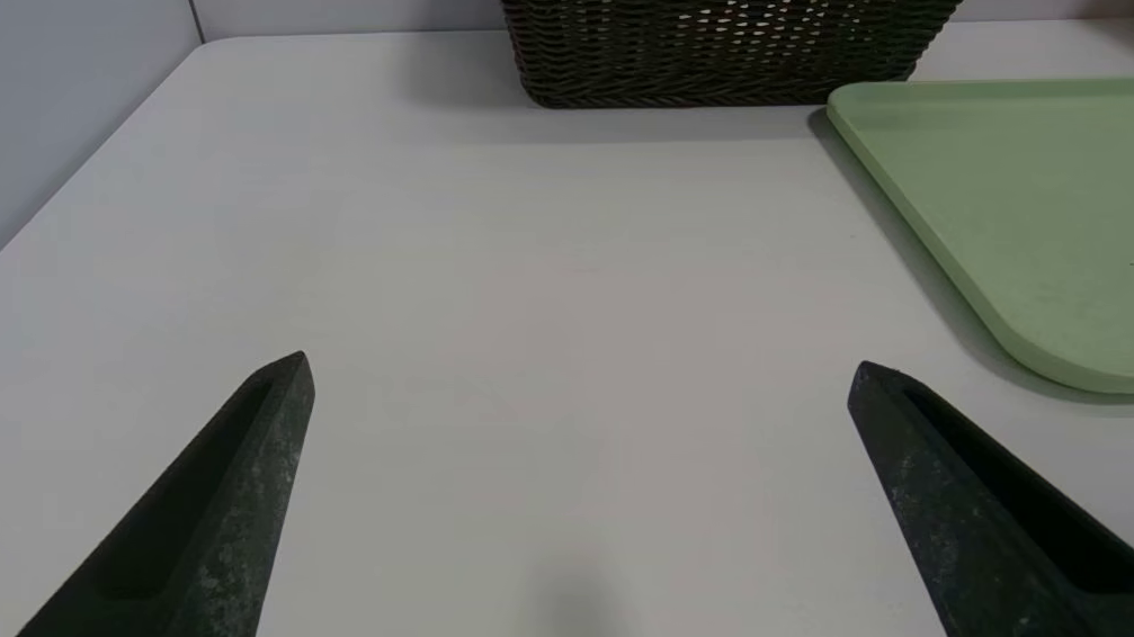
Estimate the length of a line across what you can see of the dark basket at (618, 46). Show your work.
Real size ≈ 24.0 cm
Edge pixels: (515, 47), (925, 47)
Size in the image = 925 - 515 = 410 px
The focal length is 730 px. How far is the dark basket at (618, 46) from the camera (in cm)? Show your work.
Distance = focal length × real size / size in the image = 730 × 24.0 / 410 = 42.7 cm
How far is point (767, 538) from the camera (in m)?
0.21
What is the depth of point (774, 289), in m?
0.30
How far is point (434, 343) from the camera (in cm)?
28.1
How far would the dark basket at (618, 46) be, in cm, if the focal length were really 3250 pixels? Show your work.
Distance = focal length × real size / size in the image = 3250 × 24.0 / 410 = 190.2 cm
